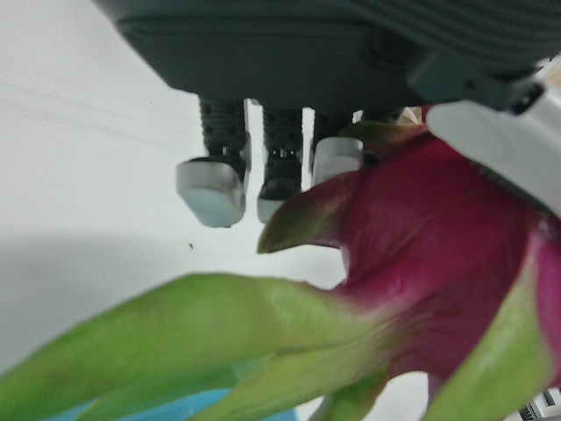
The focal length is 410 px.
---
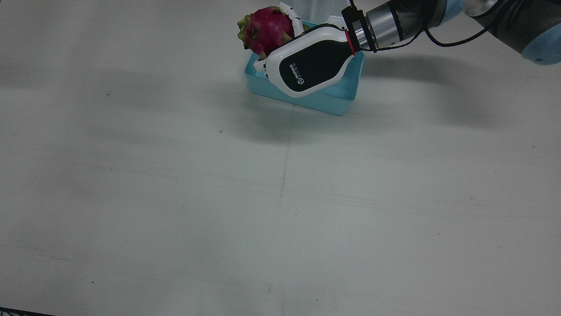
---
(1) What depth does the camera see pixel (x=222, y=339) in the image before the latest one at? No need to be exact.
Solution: Roughly 79 mm.
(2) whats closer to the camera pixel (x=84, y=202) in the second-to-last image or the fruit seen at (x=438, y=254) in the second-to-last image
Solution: The fruit seen at (x=438, y=254) in the second-to-last image.
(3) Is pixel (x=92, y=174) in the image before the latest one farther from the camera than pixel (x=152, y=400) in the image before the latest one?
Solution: Yes.
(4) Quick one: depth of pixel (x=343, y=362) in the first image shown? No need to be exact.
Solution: Roughly 99 mm.
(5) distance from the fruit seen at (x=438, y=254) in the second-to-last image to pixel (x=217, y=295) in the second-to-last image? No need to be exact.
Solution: Roughly 55 mm.
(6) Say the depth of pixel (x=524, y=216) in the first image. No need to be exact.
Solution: Roughly 94 mm.
